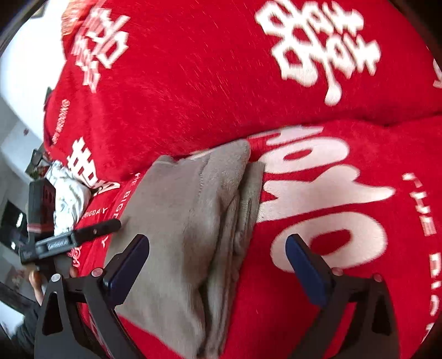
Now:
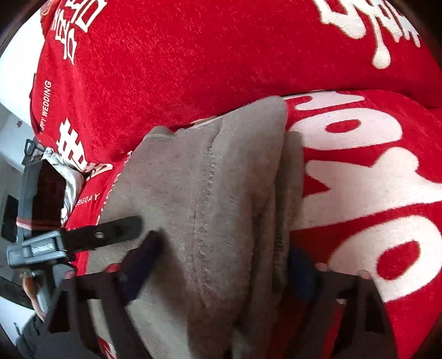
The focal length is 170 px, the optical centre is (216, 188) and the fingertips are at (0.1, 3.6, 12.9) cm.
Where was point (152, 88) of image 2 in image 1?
[161, 126]
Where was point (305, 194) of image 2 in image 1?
[261, 201]
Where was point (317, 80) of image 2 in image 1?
[282, 120]
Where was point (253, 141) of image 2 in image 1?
[225, 169]
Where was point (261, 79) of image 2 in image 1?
[240, 123]
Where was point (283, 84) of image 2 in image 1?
[256, 125]
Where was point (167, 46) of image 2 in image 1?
[174, 96]
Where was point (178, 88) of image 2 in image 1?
[180, 128]
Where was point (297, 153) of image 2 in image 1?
[259, 175]
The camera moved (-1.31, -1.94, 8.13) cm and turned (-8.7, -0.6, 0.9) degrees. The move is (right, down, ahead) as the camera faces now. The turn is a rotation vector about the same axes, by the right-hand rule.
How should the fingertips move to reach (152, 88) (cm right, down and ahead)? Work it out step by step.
Same point in image 1: (161, 126)
Lens distortion: too large to triangulate
Depth ~ 19.9 cm
Right of the camera ~ -9.1 cm
Down from the camera ~ -14.2 cm
From the fingertips = (right, down, depth) - fingertips = (-9.1, -14.2, 19.9) - (0.1, 3.6, 12.9) = (-9.2, -17.8, 7.0) cm
Is that point where the fingertips would close? no
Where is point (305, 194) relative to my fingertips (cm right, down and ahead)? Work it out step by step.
Same point in image 1: (261, 201)
Lens distortion: too large to triangulate
Depth ~ 12.2 cm
Right of the camera ~ 7.0 cm
Down from the camera ~ 0.5 cm
From the fingertips = (right, down, depth) - fingertips = (7.0, 0.5, 12.2) - (0.1, 3.6, 12.9) = (6.9, -3.1, -0.7) cm
Is that point where the fingertips would close? no
